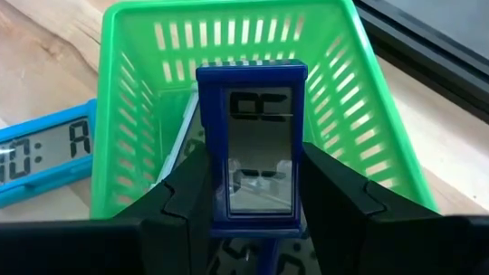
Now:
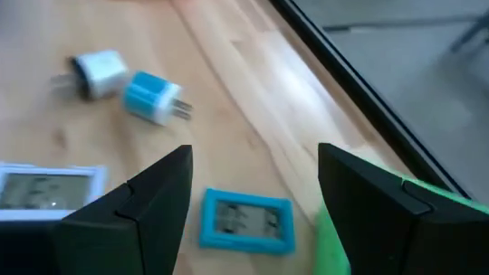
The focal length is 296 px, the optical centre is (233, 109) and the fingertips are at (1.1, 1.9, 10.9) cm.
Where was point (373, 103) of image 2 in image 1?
out of view
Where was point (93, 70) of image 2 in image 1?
out of view
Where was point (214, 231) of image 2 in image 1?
out of view
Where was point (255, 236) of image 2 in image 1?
[58, 165]
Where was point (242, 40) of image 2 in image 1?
out of view
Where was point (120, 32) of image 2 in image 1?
out of view
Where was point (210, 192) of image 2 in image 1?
out of view
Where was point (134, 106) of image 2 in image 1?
out of view
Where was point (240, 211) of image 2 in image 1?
[30, 143]
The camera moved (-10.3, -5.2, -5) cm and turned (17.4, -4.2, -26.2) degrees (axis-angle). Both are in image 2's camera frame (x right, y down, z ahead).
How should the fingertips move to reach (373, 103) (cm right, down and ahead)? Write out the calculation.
Match in image 1: out of view, so can't triangulate
Depth ~ 30.3 cm
Right of the camera = (x - centre x) * depth / focal length = (373 - 233) * 30.3 / 296 = 14.3 cm
Down from the camera = (y - centre y) * depth / focal length = (103 - 109) * 30.3 / 296 = -0.6 cm
Offset = (right, down, depth) - fingertips = (14.3, -0.6, 30.3) - (1.1, 1.9, 10.9) = (13.2, -2.5, 19.4) cm
Would closing now pinch that exact spot? no
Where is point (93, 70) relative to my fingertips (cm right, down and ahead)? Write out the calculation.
Match in image 1: out of view, so can't triangulate
Depth ~ 21.7 cm
Right of the camera = (x - centre x) * depth / focal length = (93 - 233) * 21.7 / 296 = -10.3 cm
Down from the camera = (y - centre y) * depth / focal length = (70 - 109) * 21.7 / 296 = -2.9 cm
Offset = (right, down, depth) - fingertips = (-10.3, -2.9, 21.7) - (1.1, 1.9, 10.9) = (-11.4, -4.8, 10.8) cm
Would closing now pinch that exact spot? no
